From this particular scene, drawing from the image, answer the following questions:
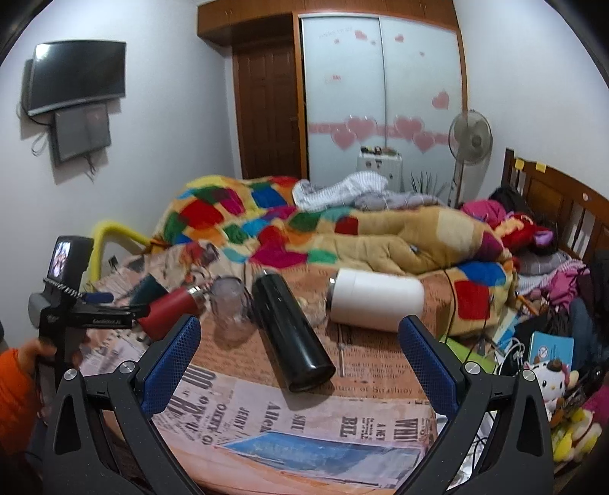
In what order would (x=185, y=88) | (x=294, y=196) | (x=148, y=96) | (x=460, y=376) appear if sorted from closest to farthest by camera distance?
(x=460, y=376), (x=294, y=196), (x=148, y=96), (x=185, y=88)

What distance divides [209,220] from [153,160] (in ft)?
3.85

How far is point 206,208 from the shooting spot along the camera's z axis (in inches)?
32.79

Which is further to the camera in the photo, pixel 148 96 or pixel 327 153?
pixel 327 153

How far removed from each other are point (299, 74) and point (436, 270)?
1959mm

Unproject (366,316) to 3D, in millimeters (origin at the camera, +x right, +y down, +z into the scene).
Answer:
(96, 89, 309)

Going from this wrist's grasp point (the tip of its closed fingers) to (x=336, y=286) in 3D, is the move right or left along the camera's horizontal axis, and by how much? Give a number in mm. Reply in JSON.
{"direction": "right", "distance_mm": 54}

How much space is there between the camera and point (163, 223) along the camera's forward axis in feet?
2.82

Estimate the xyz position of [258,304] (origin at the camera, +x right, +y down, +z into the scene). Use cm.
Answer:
(-5.9, 8.1, 35.2)

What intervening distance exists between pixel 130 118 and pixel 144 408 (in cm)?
180.6

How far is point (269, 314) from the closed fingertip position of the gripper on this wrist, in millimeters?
205

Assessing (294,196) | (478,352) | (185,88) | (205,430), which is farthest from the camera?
(185,88)

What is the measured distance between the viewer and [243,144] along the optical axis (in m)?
2.69

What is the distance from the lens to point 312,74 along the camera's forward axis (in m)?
1.65

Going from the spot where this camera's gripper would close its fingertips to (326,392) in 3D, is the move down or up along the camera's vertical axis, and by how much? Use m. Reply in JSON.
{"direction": "down", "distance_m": 0.145}

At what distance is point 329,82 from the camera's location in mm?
1663

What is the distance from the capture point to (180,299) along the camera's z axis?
0.36 metres

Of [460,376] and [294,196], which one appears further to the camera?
[294,196]

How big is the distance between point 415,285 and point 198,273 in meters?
0.51

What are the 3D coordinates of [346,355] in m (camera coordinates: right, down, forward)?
(0.070, 0.148, 0.309)

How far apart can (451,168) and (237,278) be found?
7.330 ft

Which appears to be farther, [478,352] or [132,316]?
[478,352]

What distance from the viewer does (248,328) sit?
0.35m

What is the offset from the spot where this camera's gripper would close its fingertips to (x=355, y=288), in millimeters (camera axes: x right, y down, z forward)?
(79, 13, 185)

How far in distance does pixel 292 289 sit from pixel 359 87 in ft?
6.37

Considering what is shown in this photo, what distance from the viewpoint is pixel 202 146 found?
2.09 metres

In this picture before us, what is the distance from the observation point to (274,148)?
2.66 meters
